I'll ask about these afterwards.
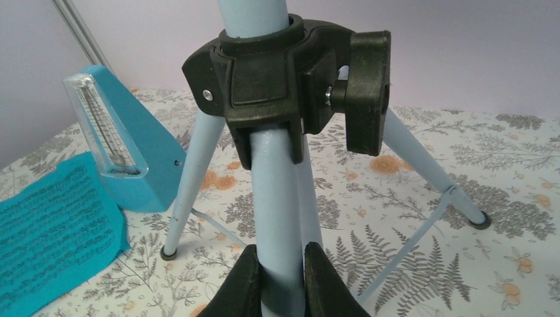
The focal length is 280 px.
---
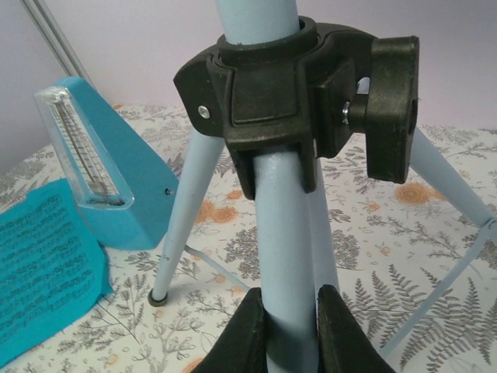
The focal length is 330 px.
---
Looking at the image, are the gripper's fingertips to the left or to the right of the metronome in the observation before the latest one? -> right
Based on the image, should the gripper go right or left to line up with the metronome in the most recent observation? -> left
